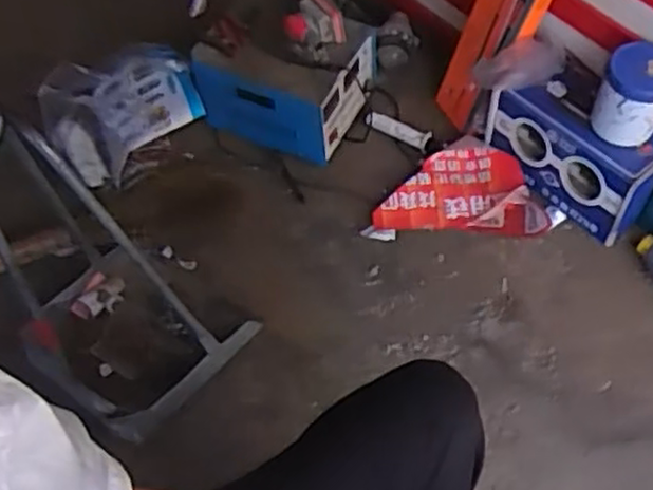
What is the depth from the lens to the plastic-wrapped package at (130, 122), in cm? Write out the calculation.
Edges: (58, 151), (178, 53)
True size across the view ≈ 29.7 cm
Size in the image = √((178 − 58)² + (151 − 53)²) = 155 px
Focal length ≈ 760 px
Depth = focal length × true size ÷ size in the image = 760 × 29.7 ÷ 155 = 145.6 cm
